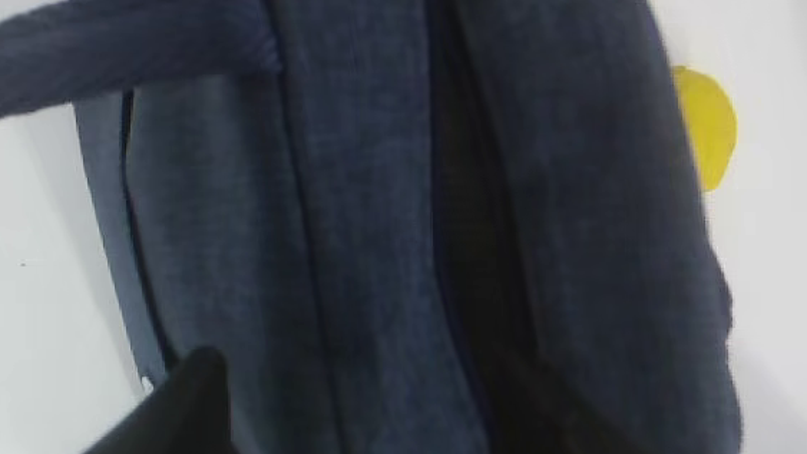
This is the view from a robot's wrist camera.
Horizontally, the bag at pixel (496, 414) is offset from the gripper to the right.
